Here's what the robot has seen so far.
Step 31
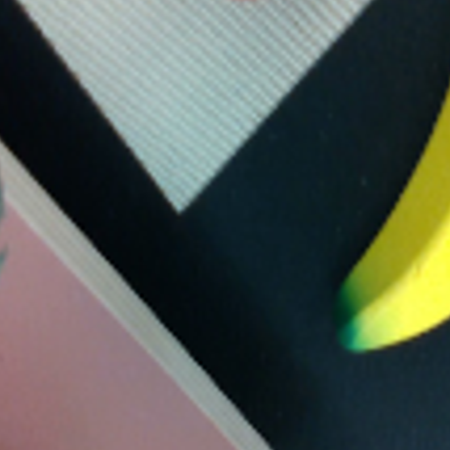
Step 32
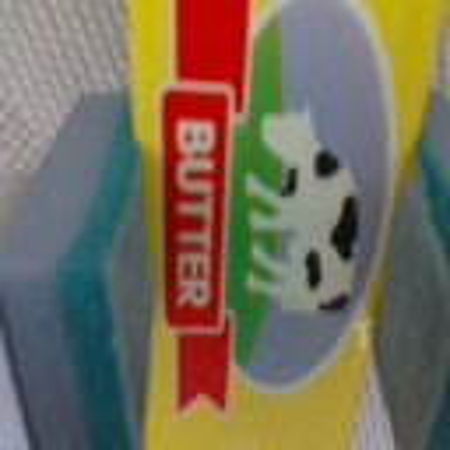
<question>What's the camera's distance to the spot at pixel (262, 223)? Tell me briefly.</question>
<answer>The camera is 2.5 inches from the spot at pixel (262, 223).</answer>
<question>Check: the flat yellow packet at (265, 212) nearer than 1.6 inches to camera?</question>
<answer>No</answer>
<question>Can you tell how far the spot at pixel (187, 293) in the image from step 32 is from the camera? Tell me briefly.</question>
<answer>Around 2.7 inches.</answer>
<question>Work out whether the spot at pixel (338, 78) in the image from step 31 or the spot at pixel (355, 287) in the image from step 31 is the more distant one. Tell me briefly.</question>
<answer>The farther one is the spot at pixel (355, 287) in the image from step 31.</answer>
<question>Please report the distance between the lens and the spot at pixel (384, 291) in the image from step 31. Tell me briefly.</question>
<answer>Depth: 6.2 inches.</answer>
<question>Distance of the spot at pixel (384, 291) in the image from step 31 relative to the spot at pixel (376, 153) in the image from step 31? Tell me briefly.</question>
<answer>About 1.3 inches, straight-line.</answer>
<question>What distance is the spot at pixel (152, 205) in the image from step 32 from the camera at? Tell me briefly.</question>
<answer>The camera is 2.5 inches from the spot at pixel (152, 205) in the image from step 32.</answer>
